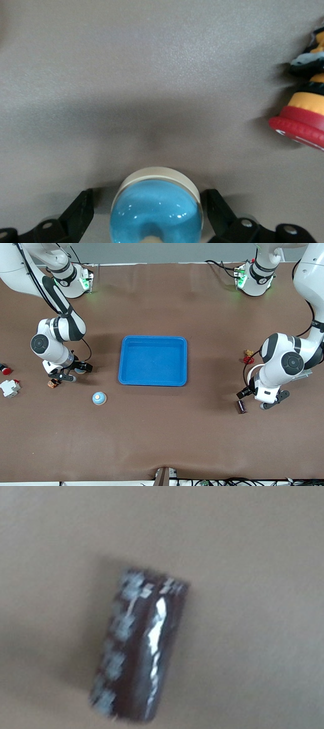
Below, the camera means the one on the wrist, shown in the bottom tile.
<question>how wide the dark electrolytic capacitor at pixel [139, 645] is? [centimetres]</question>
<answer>Approx. 3 centimeters</answer>
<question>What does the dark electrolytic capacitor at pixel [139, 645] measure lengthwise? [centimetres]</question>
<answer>Approx. 6 centimeters</answer>
